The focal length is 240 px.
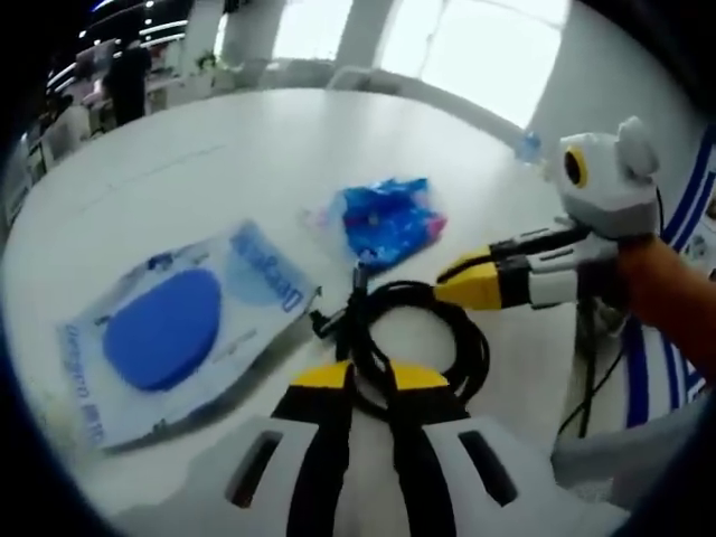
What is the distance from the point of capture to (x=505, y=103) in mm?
1450

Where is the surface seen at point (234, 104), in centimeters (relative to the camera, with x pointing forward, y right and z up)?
(52.1, -40.8, 48.4)

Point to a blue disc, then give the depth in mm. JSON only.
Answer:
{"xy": [179, 327], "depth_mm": 111}

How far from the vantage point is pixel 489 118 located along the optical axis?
1.618 metres

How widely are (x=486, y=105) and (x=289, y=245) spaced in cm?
225.7

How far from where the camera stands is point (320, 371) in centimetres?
9.4

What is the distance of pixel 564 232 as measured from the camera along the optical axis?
0.433 feet

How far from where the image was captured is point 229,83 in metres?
1.822

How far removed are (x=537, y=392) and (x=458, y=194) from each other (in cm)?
31.3

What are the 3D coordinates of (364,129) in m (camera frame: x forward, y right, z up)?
(0.494, -0.008, 0.313)

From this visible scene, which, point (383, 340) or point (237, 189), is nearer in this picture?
point (383, 340)

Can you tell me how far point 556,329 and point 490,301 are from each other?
17.2 centimetres

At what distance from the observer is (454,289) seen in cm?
14.8

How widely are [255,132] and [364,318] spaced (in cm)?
40.9

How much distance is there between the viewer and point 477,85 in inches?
59.98

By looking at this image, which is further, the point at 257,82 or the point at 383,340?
the point at 257,82

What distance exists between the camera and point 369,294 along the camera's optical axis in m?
0.168

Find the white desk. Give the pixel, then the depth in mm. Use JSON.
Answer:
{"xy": [224, 157], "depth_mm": 280}

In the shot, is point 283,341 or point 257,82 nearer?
point 283,341
